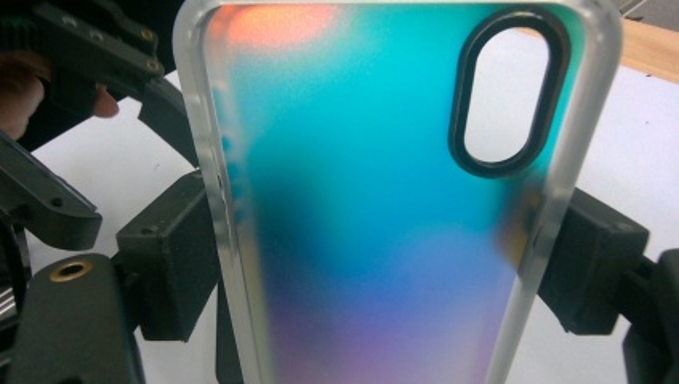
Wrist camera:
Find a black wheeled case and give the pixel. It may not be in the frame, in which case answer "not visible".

not visible

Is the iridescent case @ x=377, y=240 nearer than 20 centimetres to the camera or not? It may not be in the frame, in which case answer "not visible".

Yes

